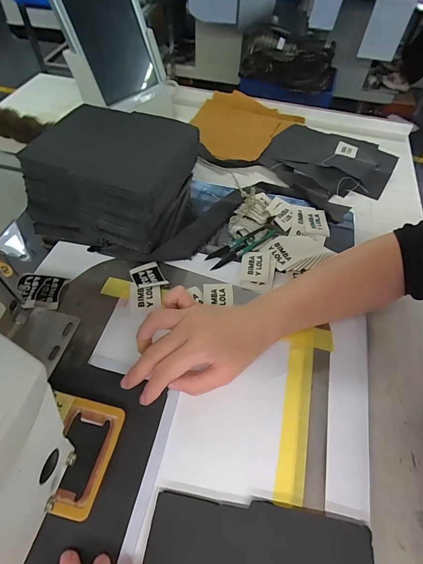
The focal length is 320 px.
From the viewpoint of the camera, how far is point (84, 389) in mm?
307

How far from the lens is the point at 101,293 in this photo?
1.218 feet

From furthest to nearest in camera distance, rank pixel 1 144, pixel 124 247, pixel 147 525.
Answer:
1. pixel 1 144
2. pixel 124 247
3. pixel 147 525

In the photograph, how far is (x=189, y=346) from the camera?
27.8 centimetres

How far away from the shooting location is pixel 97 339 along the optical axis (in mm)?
337

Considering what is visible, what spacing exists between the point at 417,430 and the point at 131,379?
11.27 inches

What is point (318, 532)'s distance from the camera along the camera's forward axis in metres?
0.251

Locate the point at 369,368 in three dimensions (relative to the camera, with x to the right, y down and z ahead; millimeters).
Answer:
(175, 96, 357)

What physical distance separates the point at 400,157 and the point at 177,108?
440 millimetres

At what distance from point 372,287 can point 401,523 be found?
0.215m

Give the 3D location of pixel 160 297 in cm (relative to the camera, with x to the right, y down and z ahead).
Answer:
(-5.8, 1.7, 36.3)

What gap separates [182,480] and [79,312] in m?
0.201

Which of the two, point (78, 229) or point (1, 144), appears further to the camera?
point (1, 144)

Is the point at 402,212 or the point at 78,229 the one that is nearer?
the point at 78,229

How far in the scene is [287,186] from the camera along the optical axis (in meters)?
0.520

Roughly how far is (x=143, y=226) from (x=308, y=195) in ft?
0.881

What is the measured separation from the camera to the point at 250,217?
44.5cm

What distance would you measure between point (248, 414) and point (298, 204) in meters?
0.316

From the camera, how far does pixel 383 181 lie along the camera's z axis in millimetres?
553

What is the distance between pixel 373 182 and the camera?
0.544m

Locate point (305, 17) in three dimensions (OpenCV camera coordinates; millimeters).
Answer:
(643, -1819, 2203)

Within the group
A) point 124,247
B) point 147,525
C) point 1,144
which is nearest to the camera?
point 147,525

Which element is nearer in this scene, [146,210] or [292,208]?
[146,210]
